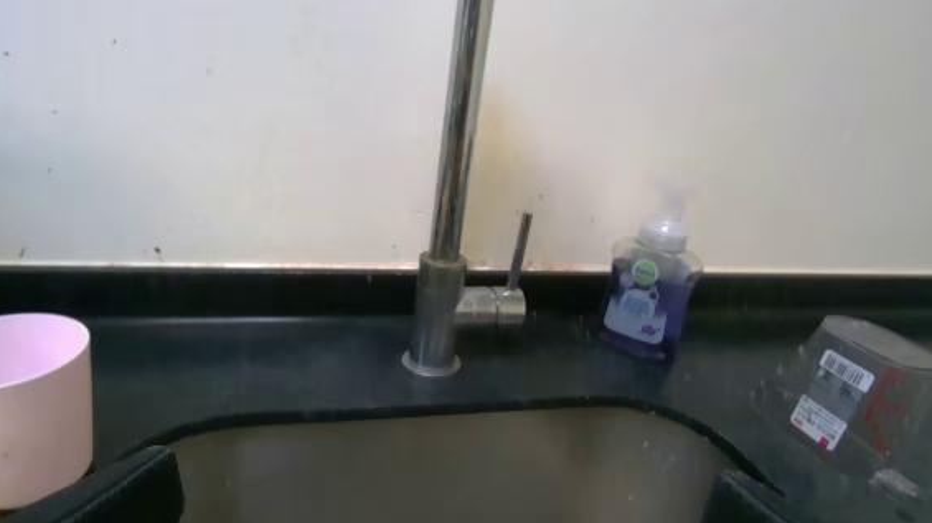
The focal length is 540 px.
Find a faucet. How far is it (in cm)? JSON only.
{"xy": [452, 304], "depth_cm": 41.6}
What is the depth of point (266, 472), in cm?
37.5
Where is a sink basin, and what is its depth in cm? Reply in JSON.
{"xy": [527, 500], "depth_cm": 44.9}
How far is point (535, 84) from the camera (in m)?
0.482
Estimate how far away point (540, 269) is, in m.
0.553
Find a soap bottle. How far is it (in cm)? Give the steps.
Pixel: (658, 269)
Edge pixels: (612, 260), (692, 287)
Span in the image = sqrt((692 - 612)^2 + (287 - 260)^2) = 84 px
Actual span: about 7.4 cm
Distance = focal length * actual span / span in the image = 540 * 7.4 / 84 = 47.6 cm
